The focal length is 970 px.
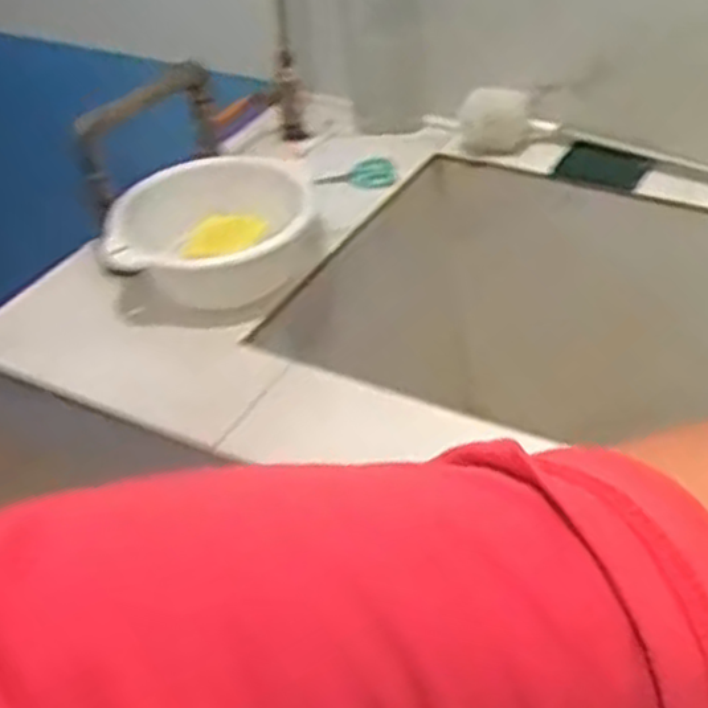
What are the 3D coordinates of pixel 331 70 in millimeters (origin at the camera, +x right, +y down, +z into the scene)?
(-27, -355, 1250)

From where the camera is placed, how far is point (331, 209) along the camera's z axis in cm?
111.9

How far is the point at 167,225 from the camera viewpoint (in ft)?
3.472

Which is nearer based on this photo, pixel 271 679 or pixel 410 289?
pixel 271 679

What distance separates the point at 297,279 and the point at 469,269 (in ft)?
0.650

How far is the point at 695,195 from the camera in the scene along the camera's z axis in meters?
1.096

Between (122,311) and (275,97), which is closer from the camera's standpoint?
(122,311)

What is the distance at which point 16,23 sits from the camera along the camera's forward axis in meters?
1.591

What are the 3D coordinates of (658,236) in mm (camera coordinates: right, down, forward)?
(331, -128, 1043)

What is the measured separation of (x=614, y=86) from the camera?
113.2 centimetres

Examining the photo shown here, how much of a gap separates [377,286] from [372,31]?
0.362 m

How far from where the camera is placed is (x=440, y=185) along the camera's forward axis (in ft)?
3.781

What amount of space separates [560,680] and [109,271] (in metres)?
0.889

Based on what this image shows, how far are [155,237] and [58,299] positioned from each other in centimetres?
12.0

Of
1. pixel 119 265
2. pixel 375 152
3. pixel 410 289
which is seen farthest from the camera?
pixel 375 152

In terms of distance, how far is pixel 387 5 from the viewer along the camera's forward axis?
121.7 centimetres

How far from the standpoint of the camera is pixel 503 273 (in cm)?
107.4

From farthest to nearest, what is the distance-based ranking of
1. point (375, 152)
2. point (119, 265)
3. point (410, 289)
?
point (375, 152)
point (410, 289)
point (119, 265)

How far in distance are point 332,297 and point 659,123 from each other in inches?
17.29

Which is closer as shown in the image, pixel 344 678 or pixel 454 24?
pixel 344 678

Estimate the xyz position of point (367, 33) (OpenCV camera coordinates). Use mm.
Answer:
(18, -397, 1235)

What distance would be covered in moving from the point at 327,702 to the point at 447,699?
2.5 cm

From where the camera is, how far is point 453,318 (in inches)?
42.76
